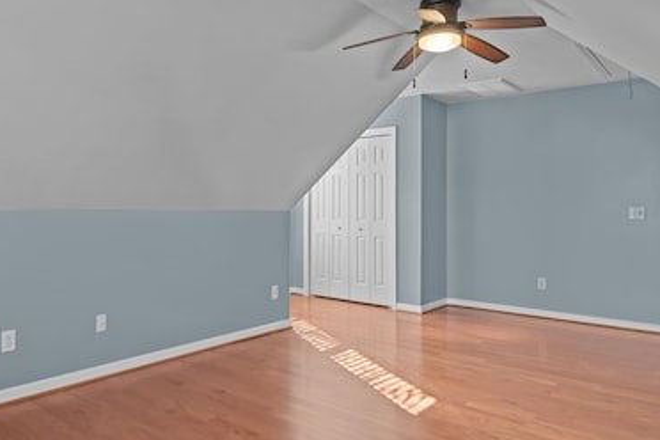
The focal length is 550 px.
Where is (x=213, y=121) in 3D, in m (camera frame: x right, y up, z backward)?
(-0.81, 0.68, -3.69)

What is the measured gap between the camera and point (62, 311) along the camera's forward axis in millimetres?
3473

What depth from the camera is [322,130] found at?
454 centimetres

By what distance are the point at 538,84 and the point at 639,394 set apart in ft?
10.4

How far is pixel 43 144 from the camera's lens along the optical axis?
2.99 metres

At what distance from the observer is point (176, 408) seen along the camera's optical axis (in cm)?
319

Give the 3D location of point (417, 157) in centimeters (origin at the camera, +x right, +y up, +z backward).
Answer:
(94, 70, -625)

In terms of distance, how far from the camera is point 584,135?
5851 mm

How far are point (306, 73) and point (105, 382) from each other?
2.52 meters

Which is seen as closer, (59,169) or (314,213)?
(59,169)

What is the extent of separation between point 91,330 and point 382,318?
3.15m

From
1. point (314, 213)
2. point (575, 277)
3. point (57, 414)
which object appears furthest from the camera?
point (314, 213)

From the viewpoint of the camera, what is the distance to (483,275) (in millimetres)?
6507

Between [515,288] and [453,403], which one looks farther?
[515,288]

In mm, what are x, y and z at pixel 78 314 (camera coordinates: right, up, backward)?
(-1708, -645, -3567)

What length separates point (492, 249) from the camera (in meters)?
6.43

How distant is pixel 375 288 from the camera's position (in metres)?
6.57

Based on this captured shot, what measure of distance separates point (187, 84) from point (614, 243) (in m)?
4.52

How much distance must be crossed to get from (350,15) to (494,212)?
3.64 metres

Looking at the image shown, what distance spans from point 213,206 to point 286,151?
0.76m

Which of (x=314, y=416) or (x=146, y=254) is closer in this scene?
(x=314, y=416)

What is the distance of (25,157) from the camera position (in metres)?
2.98

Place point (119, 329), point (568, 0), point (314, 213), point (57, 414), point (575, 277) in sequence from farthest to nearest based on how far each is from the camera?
point (314, 213), point (575, 277), point (119, 329), point (57, 414), point (568, 0)
